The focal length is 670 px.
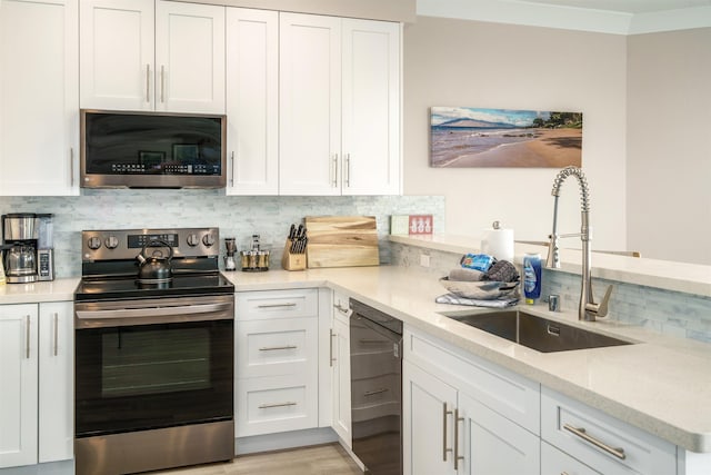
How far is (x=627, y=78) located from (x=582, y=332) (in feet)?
10.4

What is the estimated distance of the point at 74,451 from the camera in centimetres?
292

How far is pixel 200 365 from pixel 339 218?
49.0 inches

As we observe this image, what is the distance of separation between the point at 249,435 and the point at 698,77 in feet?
12.1

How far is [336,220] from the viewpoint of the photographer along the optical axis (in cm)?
388

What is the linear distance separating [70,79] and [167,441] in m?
1.72

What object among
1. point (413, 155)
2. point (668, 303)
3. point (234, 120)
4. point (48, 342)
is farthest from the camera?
point (413, 155)

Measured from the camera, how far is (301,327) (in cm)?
328

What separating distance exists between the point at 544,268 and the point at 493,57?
2.27 m

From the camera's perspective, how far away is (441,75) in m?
4.24

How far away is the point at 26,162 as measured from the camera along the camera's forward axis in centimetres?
308

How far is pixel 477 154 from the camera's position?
14.1ft

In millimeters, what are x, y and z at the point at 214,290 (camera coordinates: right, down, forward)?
(-647, 245, 3084)

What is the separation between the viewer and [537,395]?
1.64m

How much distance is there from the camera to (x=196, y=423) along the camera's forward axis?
3.09m

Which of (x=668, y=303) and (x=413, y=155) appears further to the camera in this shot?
(x=413, y=155)

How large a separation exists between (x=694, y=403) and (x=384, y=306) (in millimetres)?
1324

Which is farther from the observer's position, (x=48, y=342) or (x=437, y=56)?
(x=437, y=56)

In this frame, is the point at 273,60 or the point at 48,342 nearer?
the point at 48,342

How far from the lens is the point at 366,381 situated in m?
2.81

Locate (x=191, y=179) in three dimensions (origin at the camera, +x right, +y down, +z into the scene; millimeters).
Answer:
(-801, -282, 3277)

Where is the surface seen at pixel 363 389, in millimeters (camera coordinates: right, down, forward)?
(35, 644, 2834)

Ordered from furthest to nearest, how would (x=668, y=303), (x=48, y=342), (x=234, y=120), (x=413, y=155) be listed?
(x=413, y=155) > (x=234, y=120) > (x=48, y=342) > (x=668, y=303)
